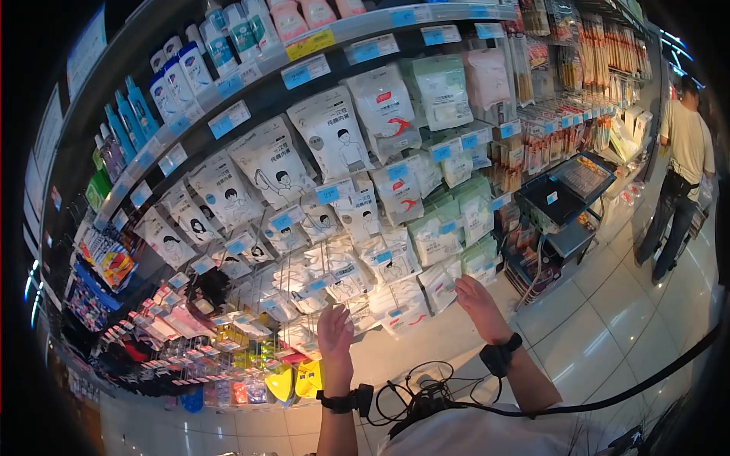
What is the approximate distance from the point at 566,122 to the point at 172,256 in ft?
4.345

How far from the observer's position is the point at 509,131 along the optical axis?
0.495m

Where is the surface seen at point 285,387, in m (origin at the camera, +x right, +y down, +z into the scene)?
(-0.576, 0.964, 1.142)

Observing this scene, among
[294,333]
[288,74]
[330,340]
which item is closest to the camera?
[288,74]

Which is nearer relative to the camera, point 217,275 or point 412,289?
point 217,275

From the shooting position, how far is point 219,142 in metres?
0.603

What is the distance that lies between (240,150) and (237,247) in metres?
0.234

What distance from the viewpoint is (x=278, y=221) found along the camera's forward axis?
1.605 ft

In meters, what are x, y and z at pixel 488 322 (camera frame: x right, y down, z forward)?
(0.200, 0.163, 0.366)

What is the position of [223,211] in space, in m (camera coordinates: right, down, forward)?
(-0.402, -0.055, 0.512)

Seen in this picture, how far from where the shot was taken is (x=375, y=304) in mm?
1009

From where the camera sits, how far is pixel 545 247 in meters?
1.073

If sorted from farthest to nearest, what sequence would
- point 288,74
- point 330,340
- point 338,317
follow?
point 338,317, point 330,340, point 288,74

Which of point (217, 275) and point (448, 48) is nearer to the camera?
point (448, 48)

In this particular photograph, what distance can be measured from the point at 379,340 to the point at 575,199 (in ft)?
4.183

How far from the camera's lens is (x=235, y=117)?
1.063 feet

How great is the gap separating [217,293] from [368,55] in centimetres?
97.2

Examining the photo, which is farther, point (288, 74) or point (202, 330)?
point (202, 330)

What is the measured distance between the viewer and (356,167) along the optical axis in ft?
1.712

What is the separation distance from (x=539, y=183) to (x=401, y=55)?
2.847 ft

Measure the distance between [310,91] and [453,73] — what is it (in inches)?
19.79

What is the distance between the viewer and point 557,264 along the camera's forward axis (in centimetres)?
103.6

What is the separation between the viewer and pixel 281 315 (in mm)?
882
